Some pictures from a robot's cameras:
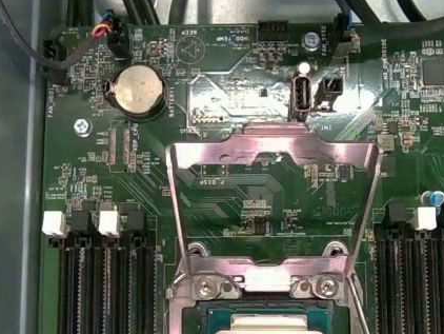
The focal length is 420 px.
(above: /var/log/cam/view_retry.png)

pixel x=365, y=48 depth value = 176 millimetres.
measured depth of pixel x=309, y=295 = 155 millimetres.
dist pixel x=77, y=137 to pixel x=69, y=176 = 16 millimetres.
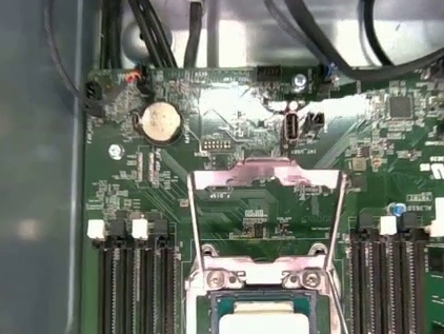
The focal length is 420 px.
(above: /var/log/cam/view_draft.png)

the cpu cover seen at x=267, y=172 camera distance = 210 millimetres.
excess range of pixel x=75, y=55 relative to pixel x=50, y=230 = 34 millimetres.
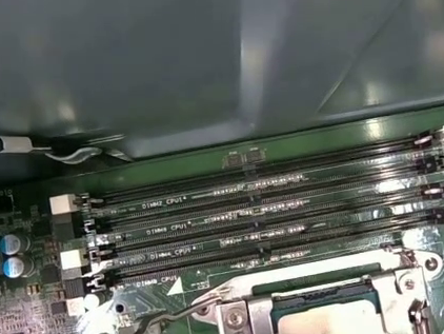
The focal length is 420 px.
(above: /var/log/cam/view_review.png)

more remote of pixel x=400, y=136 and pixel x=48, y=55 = Pixel x=400, y=136.
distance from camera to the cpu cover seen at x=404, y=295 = 156 millimetres.
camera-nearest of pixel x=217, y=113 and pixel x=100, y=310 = Pixel x=217, y=113.
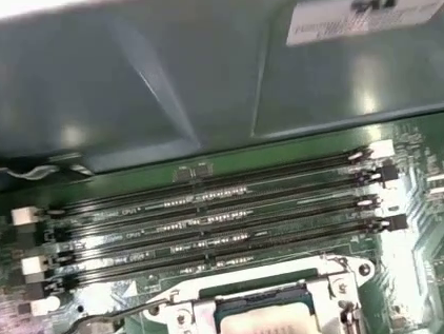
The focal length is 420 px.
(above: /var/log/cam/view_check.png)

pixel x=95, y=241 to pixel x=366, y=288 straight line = 121 millimetres.
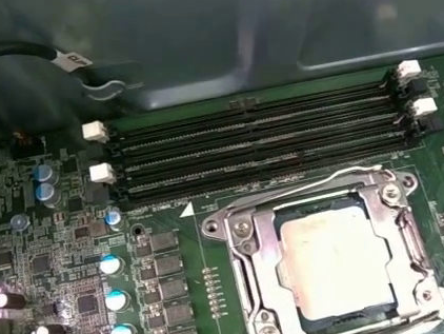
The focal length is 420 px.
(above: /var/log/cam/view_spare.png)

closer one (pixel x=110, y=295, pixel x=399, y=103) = Pixel x=110, y=295.
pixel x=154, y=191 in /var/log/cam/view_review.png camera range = 168 millimetres.
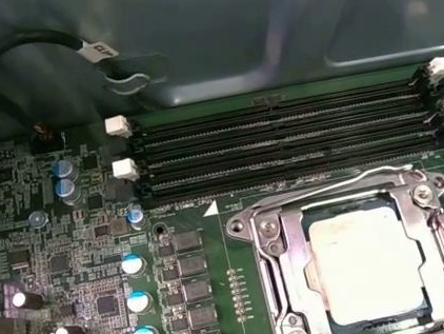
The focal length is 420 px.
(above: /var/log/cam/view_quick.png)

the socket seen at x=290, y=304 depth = 161 millimetres.
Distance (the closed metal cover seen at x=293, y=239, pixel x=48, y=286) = 102 millimetres.
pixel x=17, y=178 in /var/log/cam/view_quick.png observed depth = 188 millimetres.
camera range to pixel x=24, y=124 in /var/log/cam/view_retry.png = 168 millimetres.
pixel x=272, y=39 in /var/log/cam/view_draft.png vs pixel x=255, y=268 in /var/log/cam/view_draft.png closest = Pixel x=255, y=268 in /var/log/cam/view_draft.png.
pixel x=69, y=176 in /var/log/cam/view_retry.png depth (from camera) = 174 millimetres.
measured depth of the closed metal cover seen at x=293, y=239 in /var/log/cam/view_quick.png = 169 millimetres.
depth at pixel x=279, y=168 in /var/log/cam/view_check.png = 184 millimetres.
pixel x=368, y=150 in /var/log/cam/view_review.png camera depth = 167 millimetres.
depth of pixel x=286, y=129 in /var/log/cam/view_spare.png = 199 millimetres.
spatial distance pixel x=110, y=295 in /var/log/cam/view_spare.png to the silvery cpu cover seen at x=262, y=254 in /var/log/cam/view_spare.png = 64 millimetres.
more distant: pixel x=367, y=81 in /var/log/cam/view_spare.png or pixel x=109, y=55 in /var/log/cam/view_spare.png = Pixel x=367, y=81 in /var/log/cam/view_spare.png.
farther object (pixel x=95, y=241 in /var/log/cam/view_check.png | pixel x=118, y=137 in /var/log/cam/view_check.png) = Pixel x=95, y=241 in /var/log/cam/view_check.png.
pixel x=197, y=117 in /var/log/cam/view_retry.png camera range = 175 millimetres.
